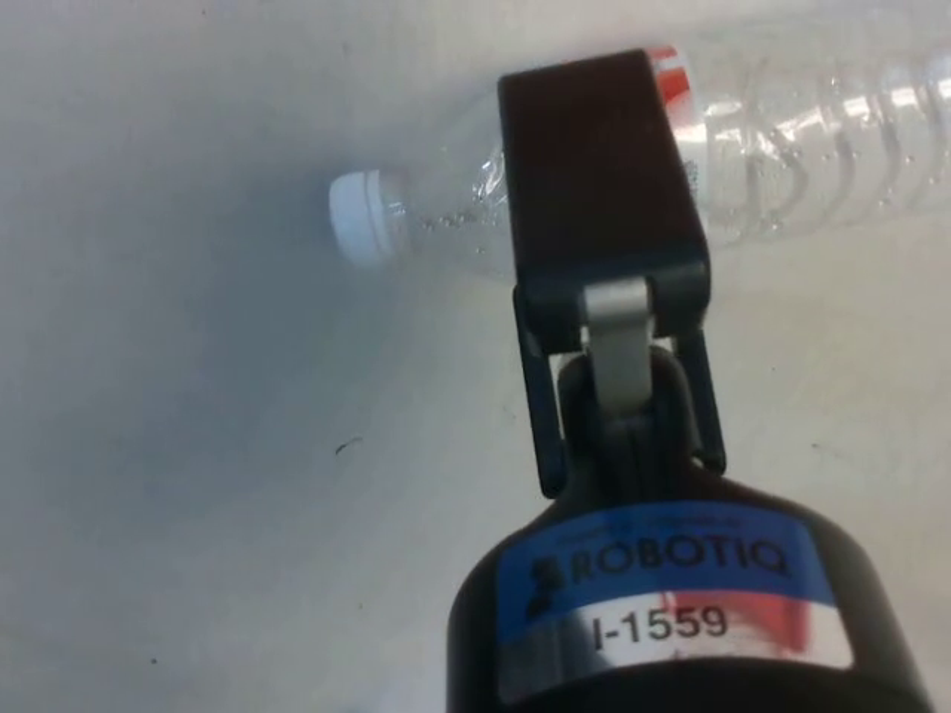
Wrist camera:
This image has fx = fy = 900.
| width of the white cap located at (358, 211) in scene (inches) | 0.7 |
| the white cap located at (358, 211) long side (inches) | 1.2 |
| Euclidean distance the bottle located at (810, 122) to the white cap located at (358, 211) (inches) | 5.6 |
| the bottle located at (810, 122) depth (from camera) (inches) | 10.6 |
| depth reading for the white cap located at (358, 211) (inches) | 11.8 |
